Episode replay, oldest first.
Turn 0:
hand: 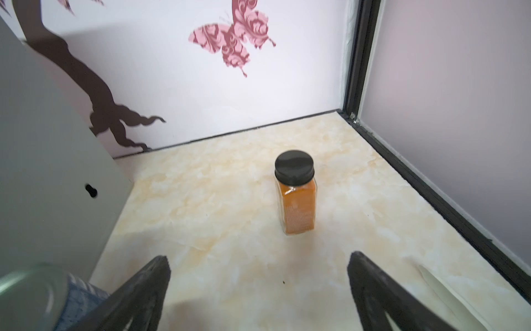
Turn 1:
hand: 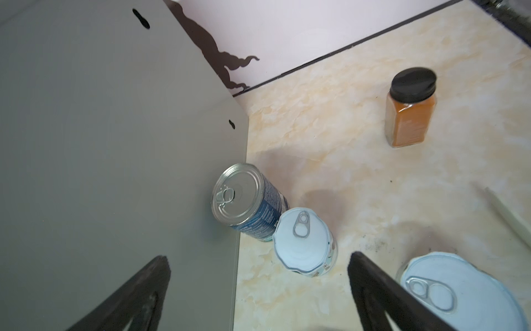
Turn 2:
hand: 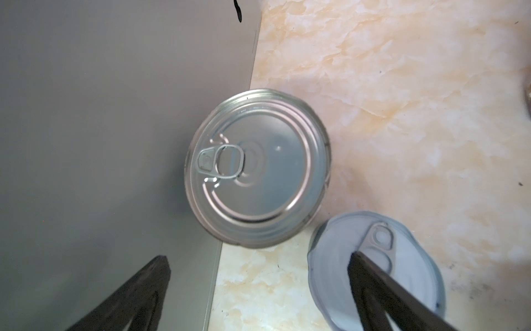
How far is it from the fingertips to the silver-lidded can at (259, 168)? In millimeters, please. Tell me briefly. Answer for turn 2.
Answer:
45 millimetres, roughly.
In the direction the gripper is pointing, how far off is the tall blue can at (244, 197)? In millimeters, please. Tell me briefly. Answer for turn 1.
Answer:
Looks like 140 millimetres.
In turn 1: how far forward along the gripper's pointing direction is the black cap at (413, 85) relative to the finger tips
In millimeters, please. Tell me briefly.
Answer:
Roughly 164 millimetres.
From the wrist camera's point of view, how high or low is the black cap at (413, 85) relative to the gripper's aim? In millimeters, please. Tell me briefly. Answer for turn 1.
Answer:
Target offset 60 millimetres up.
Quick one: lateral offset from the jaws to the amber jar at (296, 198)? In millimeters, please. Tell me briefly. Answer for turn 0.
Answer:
Roughly 44 millimetres to the right.
